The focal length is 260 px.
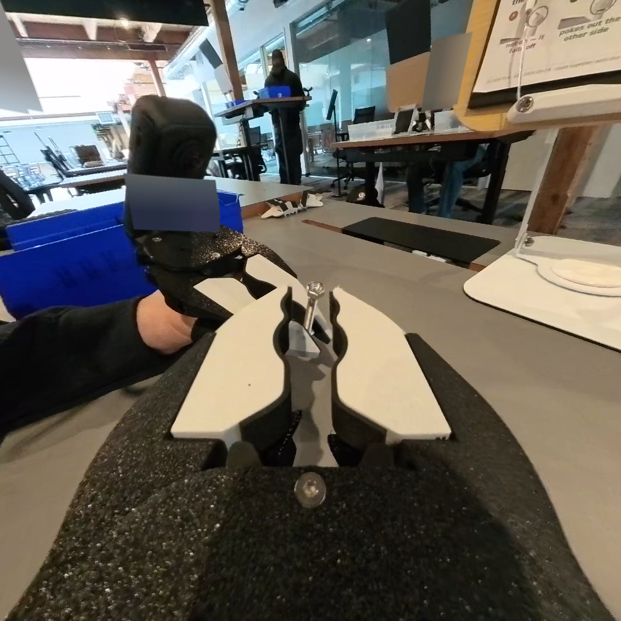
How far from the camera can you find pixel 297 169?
3.48 meters

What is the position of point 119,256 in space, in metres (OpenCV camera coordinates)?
(-0.230, -0.065, 0.313)

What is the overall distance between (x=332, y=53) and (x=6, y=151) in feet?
17.21

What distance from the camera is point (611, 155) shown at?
7.816 ft

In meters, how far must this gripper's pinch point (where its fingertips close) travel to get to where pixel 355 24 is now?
5.63

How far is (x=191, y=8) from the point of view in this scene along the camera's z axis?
378.0 cm

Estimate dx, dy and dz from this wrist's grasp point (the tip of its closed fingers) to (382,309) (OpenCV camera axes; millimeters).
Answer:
(79, 9, 143)

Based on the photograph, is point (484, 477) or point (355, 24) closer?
point (484, 477)

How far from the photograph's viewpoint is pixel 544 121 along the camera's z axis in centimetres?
23.6

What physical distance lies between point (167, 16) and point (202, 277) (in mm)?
5763

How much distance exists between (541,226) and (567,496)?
2.51 m

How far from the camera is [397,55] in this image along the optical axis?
5.018 ft

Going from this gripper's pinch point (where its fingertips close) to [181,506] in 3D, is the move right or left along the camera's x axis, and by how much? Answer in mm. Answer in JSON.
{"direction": "left", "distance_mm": 23}

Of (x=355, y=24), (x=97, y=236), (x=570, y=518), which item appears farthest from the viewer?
(x=355, y=24)

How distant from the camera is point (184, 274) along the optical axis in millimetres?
178

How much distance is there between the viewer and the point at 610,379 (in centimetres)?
18.5

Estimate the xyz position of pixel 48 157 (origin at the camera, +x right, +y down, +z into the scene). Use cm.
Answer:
(-303.7, -176.7, 301.8)

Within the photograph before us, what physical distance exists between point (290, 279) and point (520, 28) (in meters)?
0.31

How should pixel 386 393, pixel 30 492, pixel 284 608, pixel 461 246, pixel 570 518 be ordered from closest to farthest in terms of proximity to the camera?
pixel 284 608, pixel 386 393, pixel 570 518, pixel 30 492, pixel 461 246

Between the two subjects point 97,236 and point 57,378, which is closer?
point 57,378

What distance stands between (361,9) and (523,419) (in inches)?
221.21

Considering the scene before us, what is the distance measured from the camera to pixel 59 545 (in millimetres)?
45

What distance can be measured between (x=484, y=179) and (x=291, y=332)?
4.20 meters

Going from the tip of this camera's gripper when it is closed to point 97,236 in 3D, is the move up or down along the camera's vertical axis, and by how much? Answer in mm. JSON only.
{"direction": "up", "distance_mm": 72}

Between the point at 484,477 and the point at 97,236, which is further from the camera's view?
the point at 97,236

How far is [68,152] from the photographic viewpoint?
404.4cm

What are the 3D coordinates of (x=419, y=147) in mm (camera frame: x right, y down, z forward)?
(678, -1016, 1628)
